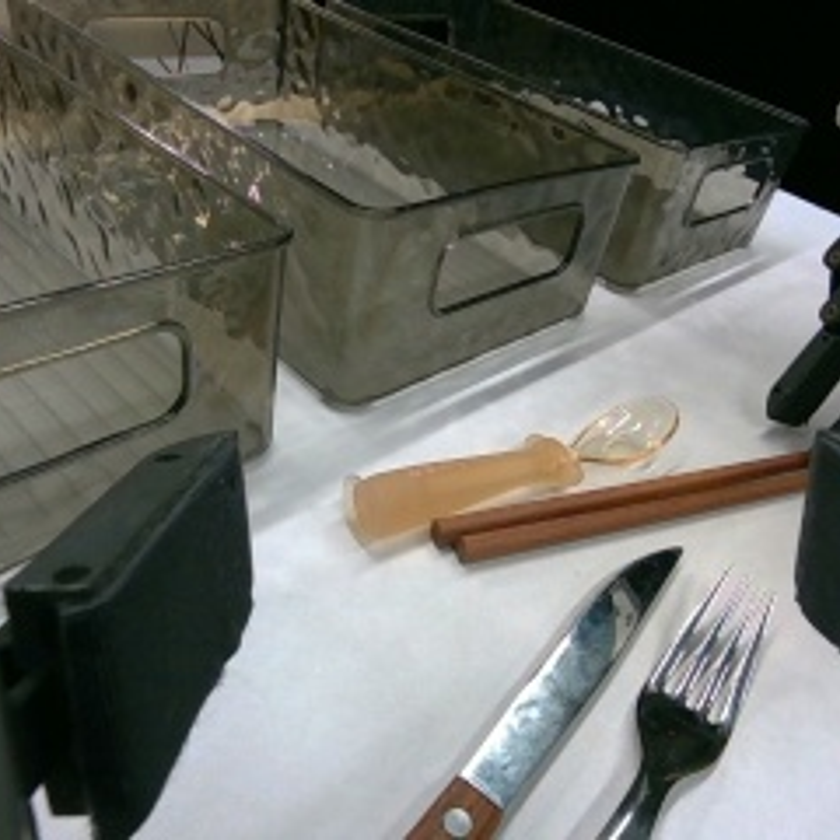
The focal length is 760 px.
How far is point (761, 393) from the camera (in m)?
0.339
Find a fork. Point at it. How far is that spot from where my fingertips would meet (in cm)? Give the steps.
Where the fingertips would meet: pixel (529, 470), depth ≈ 11.4 cm
Fork: pixel (694, 673), depth ≈ 20.9 cm
Ahead = object depth − fingertip depth = 20.9 − 11.4 = 9.5 cm
Right of the fingertips ≈ 5.4 cm
Down from the fingertips ≈ 6.2 cm
Distance = √(ahead² + right² + down²) = √(9.5² + 5.4² + 6.2²) = 12.6 cm
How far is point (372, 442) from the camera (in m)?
0.259
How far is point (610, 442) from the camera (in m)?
0.285
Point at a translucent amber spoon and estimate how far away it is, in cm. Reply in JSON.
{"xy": [495, 481], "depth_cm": 24.3}
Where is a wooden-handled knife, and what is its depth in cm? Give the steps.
Location: (565, 684)
Opposite edges: (525, 681), (578, 721)
Apparent span = √((578 − 525)² + (721 − 681)²) = 66 px
Physical span ≈ 1.6 cm
Distance from the camera = focal length × physical span / apparent span = 760 × 1.6 / 66 = 18.4 cm
